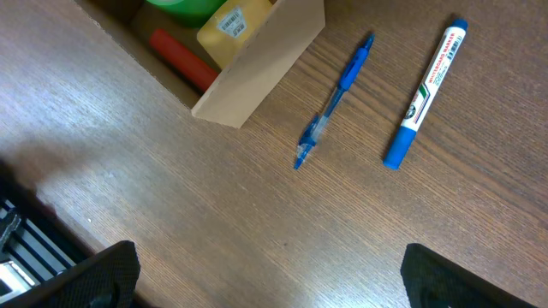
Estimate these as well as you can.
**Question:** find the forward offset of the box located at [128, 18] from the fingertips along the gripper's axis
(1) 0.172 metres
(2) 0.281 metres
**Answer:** 2

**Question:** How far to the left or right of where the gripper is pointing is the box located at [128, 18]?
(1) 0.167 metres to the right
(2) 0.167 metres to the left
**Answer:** 2

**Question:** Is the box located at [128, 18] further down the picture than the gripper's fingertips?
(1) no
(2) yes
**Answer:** 1

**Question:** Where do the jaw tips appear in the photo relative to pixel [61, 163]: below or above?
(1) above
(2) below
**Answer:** 2

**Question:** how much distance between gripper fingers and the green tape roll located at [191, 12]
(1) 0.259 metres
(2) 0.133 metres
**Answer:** 1

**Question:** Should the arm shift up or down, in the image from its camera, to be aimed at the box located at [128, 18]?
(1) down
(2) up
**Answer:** 2

